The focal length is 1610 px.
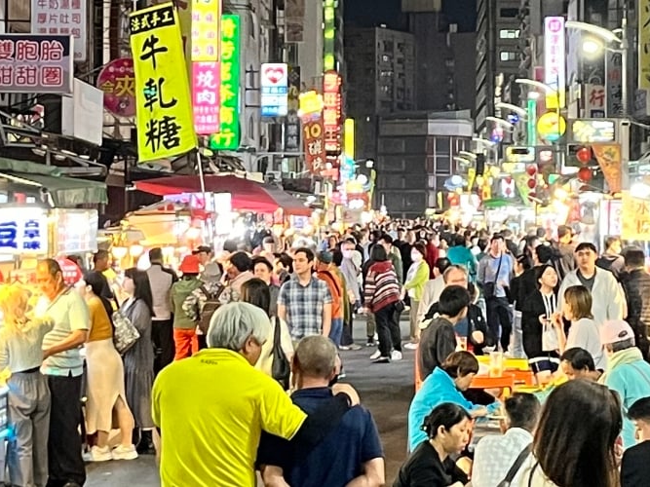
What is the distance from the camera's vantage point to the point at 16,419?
38.3 feet

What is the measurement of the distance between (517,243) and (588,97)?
7.19 meters

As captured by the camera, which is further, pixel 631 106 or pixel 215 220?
pixel 631 106

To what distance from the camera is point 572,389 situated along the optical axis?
5.44 m

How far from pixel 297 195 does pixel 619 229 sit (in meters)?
11.1

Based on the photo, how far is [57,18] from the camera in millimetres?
23242

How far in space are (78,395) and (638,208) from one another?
1307cm

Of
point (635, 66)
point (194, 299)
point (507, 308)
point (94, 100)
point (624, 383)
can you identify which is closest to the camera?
point (624, 383)

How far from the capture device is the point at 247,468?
6969mm

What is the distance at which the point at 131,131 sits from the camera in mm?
32968

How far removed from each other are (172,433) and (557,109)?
44.4m

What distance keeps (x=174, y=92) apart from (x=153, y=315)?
5.45 meters

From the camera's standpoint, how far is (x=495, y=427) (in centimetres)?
1001

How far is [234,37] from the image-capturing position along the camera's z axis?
36.5m

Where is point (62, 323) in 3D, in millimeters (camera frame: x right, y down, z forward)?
(-1913, 587, 11824)

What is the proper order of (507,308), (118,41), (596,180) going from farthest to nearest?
(596,180) > (118,41) > (507,308)

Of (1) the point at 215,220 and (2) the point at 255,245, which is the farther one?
(2) the point at 255,245

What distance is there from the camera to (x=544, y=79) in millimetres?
60696

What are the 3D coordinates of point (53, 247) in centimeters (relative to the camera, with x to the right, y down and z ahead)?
(-252, 4, 1502)

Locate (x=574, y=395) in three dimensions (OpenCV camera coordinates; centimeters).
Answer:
(84, 52, 542)

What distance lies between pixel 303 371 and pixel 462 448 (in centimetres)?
78

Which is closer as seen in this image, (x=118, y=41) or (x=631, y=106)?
(x=118, y=41)

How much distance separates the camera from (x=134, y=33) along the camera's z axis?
21063mm
